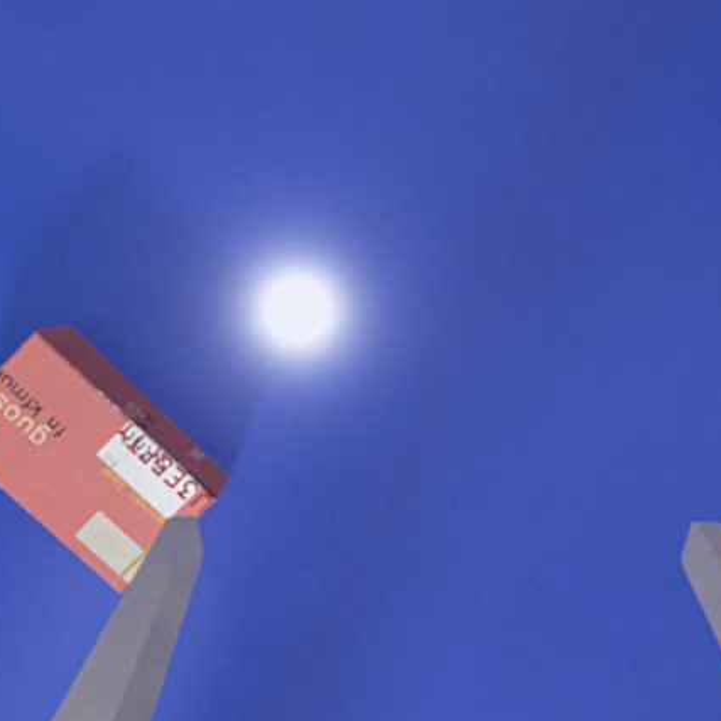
Does the surface at (488, 532) lie beyond 0.1 m of the camera?
(A) Yes (B) No
-> (A)
What's the camera depth reading for the surface at (590, 201)?
(A) 0.160 m (B) 0.250 m
-> (B)
Quick one: depth of the surface at (59, 321)?
(A) 0.254 m (B) 1.112 m (C) 0.121 m (D) 0.531 m
-> (A)
Distance from the box seen at (83, 451) to the surface at (497, 448)?
(A) 0.154 m (B) 0.303 m
-> (A)
The box seen at (83, 451) — depth?
(A) 0.432 m (B) 0.807 m (C) 0.124 m (D) 0.232 m
-> (D)
